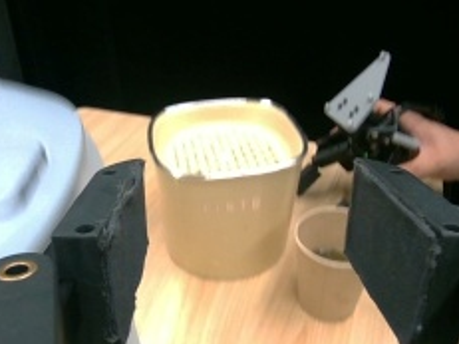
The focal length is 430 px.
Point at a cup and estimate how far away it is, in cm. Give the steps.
Pixel: (328, 283)
Edge pixels: (326, 205), (330, 320)
Size in the image = sqrt((330 - 326)**2 + (320 - 205)**2) = 115 px
Real size ~ 10.2 cm
Depth = focal length * real size / size in the image = 430 * 10.2 / 115 = 38.1 cm
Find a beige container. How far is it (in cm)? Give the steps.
Pixel: (225, 142)
Edge pixels: (227, 100), (227, 277)
Size in the image = 277 - 100 = 177 px
Real size ~ 18.6 cm
Depth = focal length * real size / size in the image = 430 * 18.6 / 177 = 45.2 cm
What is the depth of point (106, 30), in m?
1.34
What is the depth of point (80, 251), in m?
0.08
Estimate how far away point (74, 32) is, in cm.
142.1
